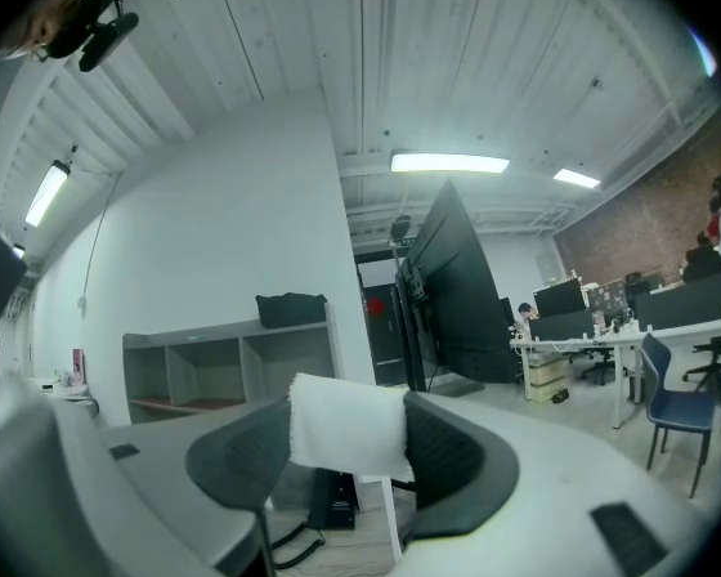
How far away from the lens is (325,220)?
70.7 cm

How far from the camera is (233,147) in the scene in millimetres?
818

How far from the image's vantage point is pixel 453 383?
9.363 feet

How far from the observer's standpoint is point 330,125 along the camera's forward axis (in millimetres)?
1347

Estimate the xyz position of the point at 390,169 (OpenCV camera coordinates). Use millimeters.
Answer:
(254, -967, 1431)

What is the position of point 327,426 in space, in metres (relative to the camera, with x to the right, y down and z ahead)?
(-0.018, 0.080, 0.095)

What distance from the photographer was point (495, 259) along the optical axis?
335.2cm

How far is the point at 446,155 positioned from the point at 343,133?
0.891m

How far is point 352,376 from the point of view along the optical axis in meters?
0.571

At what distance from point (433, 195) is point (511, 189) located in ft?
4.324

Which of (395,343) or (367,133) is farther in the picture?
(395,343)

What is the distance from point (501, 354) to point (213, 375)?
38.51 inches

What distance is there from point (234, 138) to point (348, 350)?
51.95 inches

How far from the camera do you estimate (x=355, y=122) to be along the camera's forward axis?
1.359m

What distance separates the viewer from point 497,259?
10.993ft

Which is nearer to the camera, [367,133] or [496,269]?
[367,133]

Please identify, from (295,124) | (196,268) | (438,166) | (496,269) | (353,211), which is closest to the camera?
(196,268)

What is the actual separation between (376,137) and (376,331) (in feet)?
9.608

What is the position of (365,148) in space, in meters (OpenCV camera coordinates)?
(0.059, -1.347, 1.639)

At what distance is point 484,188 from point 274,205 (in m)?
2.837

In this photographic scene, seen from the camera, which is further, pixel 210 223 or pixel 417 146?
pixel 417 146

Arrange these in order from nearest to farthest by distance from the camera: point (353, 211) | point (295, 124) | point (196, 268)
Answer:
point (196, 268) → point (295, 124) → point (353, 211)

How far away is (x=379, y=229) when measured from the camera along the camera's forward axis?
3.167 m
